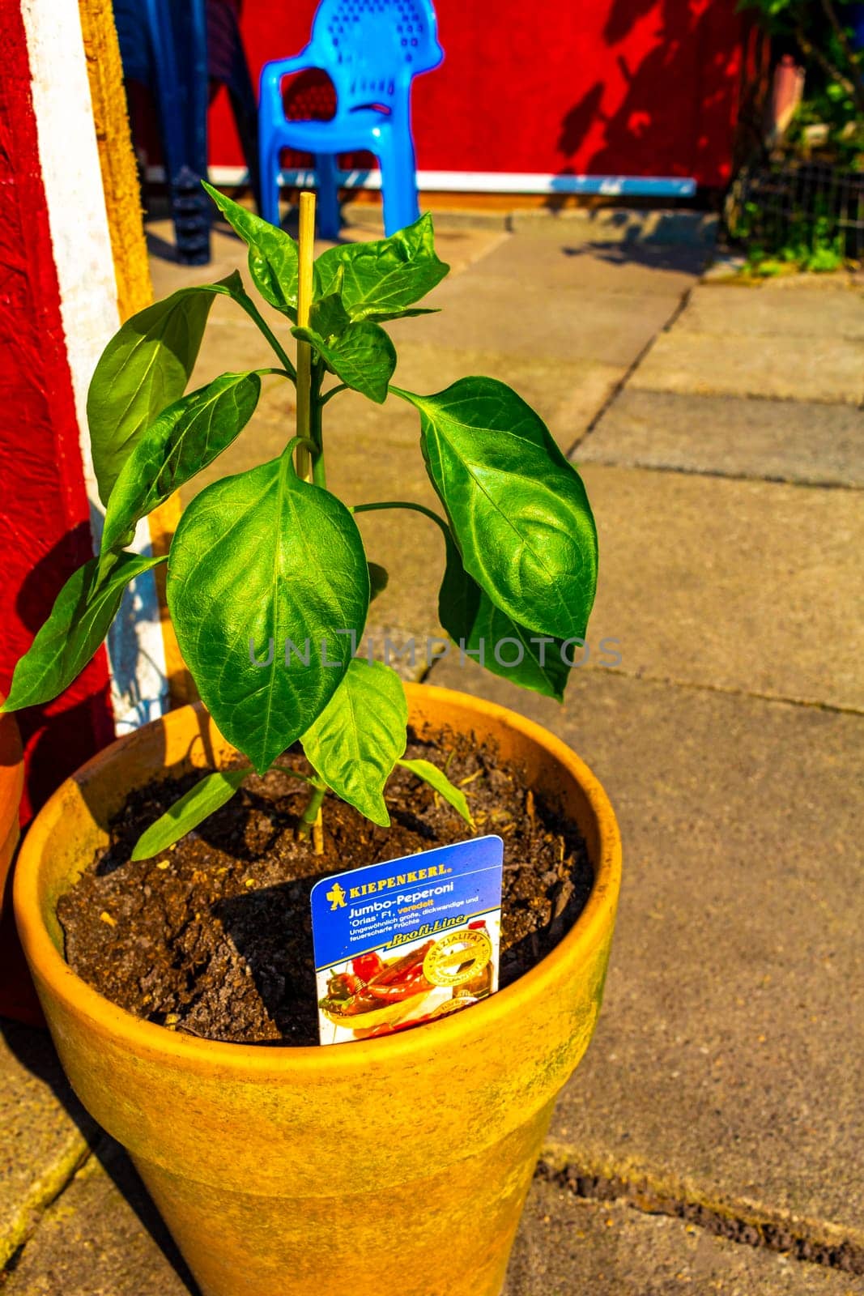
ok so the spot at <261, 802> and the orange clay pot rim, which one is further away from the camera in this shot spot at <261, 802>
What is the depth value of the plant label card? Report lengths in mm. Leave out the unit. 770
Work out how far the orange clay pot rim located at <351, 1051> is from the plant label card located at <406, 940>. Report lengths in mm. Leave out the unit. 63
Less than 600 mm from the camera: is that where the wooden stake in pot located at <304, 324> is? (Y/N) N
